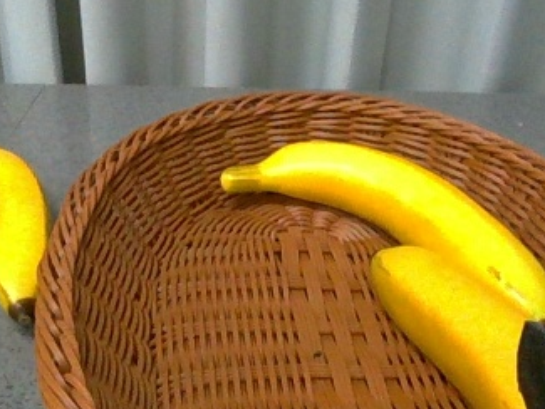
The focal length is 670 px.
I need the actual distance from the point at (292, 357) to the point at (438, 170), not the on-screen one. Answer in cm. Number only.
16.6

How far is the point at (420, 44) from where the picture was taken (cm)? Number only.
66.3

If I drew a straight line from the point at (420, 44) to the point at (408, 225), how long would it be (cm)? Number only.
34.5

Could you estimate how far the point at (438, 170) is from the camera (cm)? Number only.
41.6

Range to the point at (408, 225) (cm)? Number only.
36.8

Of the point at (428, 86) and the point at (311, 176), which lies nearer to the camera?
point at (311, 176)

